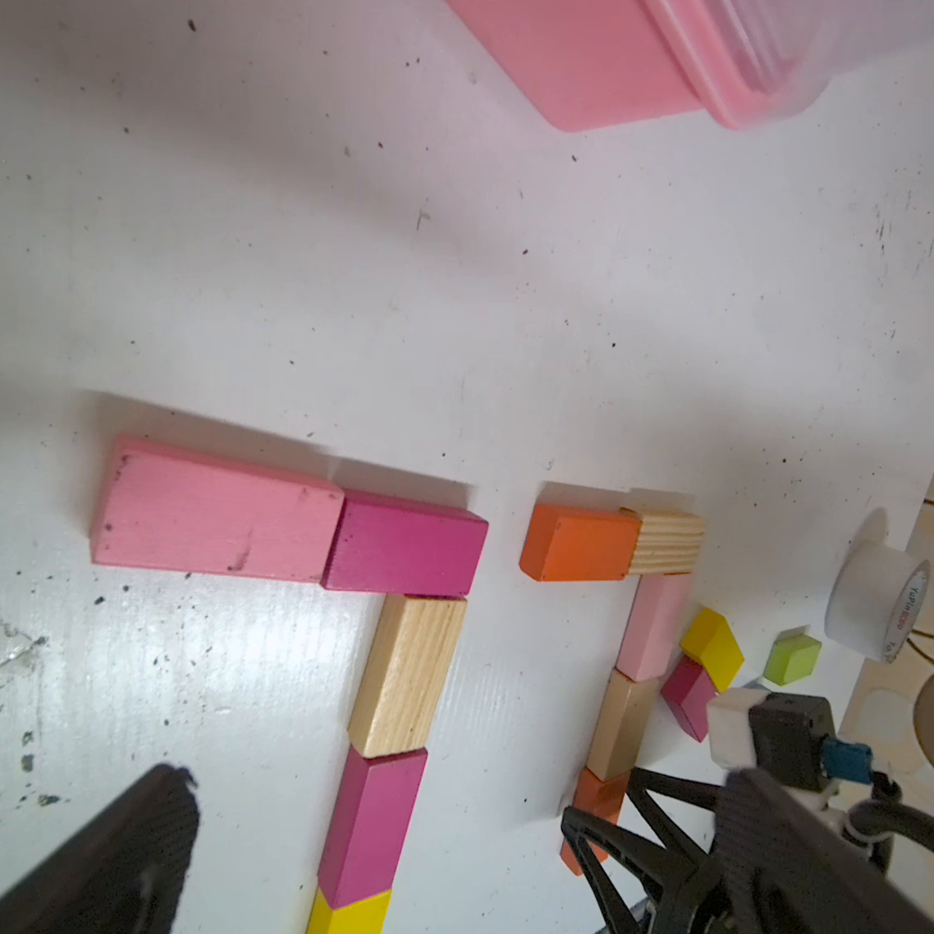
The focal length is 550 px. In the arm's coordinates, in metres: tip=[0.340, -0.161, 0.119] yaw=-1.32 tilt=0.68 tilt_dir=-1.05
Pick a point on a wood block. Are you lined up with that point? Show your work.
Wood block: pixel (405, 667)
Going straight down, the gripper lands at: (276, 592)
Gap right in the picture ≈ 0.045 m
Gap up in the picture ≈ -0.043 m
Picture right, in the arm's axes = (cos(yaw), sin(yaw)) = (cos(-1.32), sin(-1.32)) = (0.248, -0.969)
Picture up, in the arm's axes = (-sin(yaw), cos(yaw)) = (0.969, 0.248)
Move = gap right × picture right + gap up × picture up = 0.045 × (0.248, -0.969) + (-0.043) × (0.969, 0.248) = (-0.031, -0.054) m
Target = tip + move = (0.340, -0.161) + (-0.031, -0.054) = (0.309, -0.215) m
Distance to move = √((-0.031)² + (-0.054)²) = 0.062 m
Lined up (within 0.02 m)? 0.062 ≥ 0.02, so no
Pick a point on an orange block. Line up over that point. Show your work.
Orange block: pixel (580, 544)
Going straight down, the gripper lands at: (276, 592)
Gap right in the picture ≈ 0.132 m
Gap up in the picture ≈ -0.019 m, after correcting for the viewing angle (in raw pixels, the point is above the landing spot)
Picture right, in the arm's axes = (cos(yaw), sin(yaw)) = (cos(-1.32), sin(-1.32)) = (0.248, -0.969)
Picture up, in the arm's axes = (-sin(yaw), cos(yaw)) = (0.969, 0.248)
Move = gap right × picture right + gap up × picture up = 0.132 × (0.248, -0.969) + (-0.019) × (0.969, 0.248) = (0.014, -0.133) m
Target = tip + move = (0.340, -0.161) + (0.014, -0.133) = (0.354, -0.294) m
Distance to move = √(0.014² + (-0.133)²) = 0.134 m
Lined up already (within 0.02 m)? 0.134 ≥ 0.02, so no
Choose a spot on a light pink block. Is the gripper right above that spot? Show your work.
Light pink block: pixel (662, 589)
Going straight down, the gripper lands at: (276, 592)
Gap right in the picture ≈ 0.202 m
Gap up in the picture ≈ -0.062 m
Picture right, in the arm's axes = (cos(yaw), sin(yaw)) = (cos(-1.32), sin(-1.32)) = (0.248, -0.969)
Picture up, in the arm's axes = (-sin(yaw), cos(yaw)) = (0.969, 0.248)
Move = gap right × picture right + gap up × picture up = 0.202 × (0.248, -0.969) + (-0.062) × (0.969, 0.248) = (-0.010, -0.211) m
Target = tip + move = (0.340, -0.161) + (-0.010, -0.211) = (0.330, -0.372) m
Distance to move = √((-0.010)² + (-0.211)²) = 0.211 m
Lined up (within 0.02 m)? 0.211 ≥ 0.02, so no
